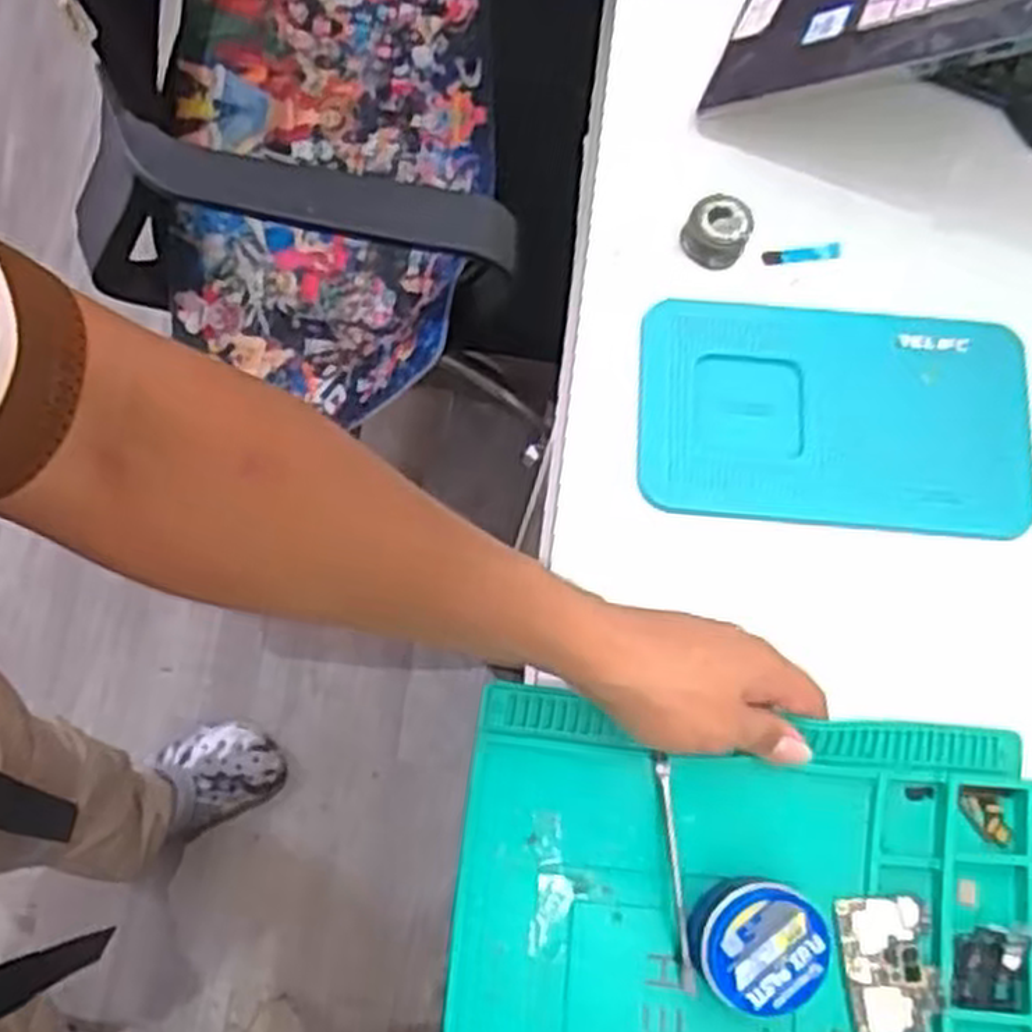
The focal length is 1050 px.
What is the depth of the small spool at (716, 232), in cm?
65.4
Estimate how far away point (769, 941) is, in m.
0.51
